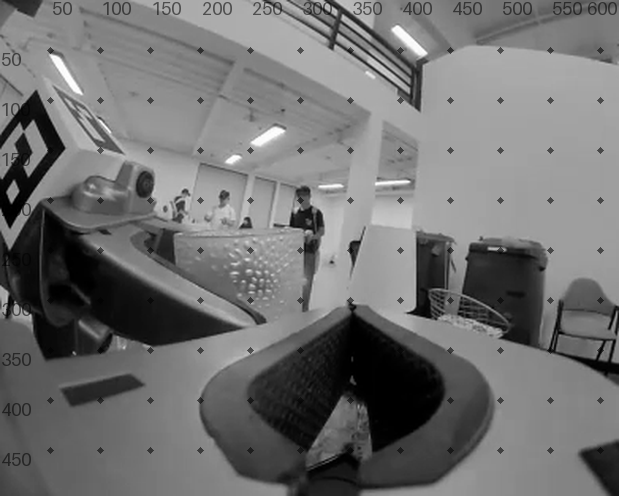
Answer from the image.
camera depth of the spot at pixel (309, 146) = 13.7 feet
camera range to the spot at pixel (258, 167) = 19.8 feet
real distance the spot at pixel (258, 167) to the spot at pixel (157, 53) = 13.4 feet
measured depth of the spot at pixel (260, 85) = 8.3 feet
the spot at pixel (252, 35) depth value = 5.0 feet
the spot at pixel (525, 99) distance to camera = 5.0 feet
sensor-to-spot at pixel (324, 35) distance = 6.4 feet
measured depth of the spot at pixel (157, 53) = 6.5 feet
